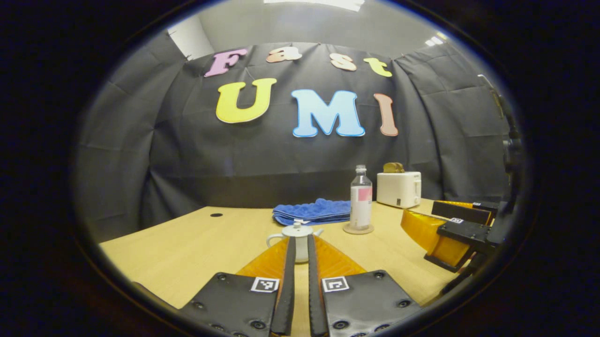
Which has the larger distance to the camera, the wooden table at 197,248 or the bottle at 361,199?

The bottle.

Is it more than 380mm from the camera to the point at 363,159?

Yes.

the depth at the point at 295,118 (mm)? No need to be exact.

726mm.

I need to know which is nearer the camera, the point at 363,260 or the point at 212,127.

The point at 363,260.

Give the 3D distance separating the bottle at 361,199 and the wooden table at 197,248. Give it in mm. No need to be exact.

452mm.

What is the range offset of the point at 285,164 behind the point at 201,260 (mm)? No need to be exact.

503mm.

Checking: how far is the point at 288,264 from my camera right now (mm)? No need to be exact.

85mm.

